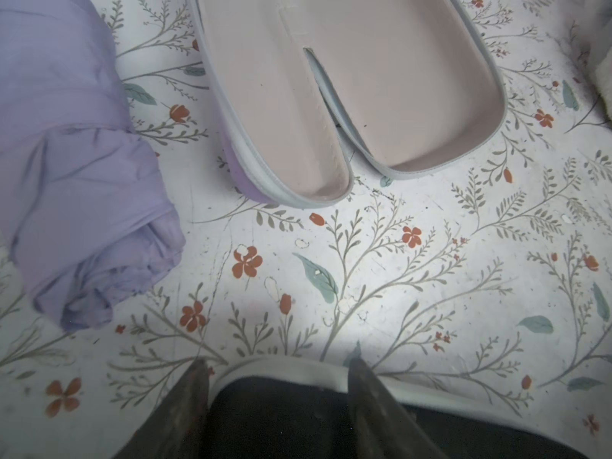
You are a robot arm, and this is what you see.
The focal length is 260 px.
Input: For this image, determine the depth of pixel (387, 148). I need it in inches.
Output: 6.7
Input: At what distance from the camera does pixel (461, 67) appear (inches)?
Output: 6.6
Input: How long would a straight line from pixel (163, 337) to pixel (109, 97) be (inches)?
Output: 4.1
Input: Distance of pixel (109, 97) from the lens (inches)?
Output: 4.1
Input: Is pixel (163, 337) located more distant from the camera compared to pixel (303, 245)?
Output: No.
